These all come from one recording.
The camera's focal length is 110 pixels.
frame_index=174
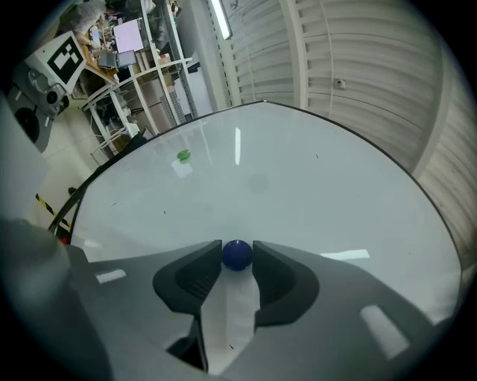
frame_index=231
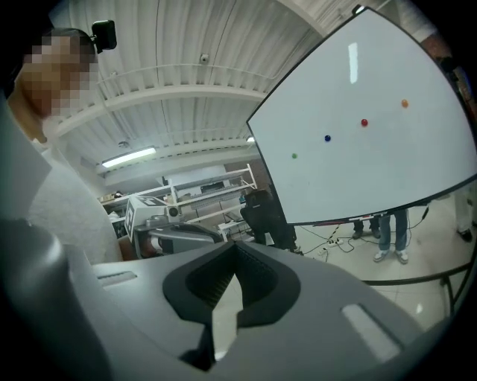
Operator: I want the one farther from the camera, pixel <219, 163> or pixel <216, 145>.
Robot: Pixel <219, 163>
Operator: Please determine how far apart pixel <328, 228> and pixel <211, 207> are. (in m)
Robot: 3.361 m
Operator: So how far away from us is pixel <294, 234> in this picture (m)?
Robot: 1.268 m
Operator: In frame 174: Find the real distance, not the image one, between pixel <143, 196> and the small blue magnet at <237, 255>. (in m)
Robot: 0.181 m
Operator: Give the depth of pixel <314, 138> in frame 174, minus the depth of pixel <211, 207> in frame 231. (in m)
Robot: -3.612 m
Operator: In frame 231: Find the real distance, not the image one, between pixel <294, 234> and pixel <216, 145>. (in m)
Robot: 2.755 m
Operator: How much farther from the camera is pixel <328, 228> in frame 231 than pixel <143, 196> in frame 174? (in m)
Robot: 1.553 m
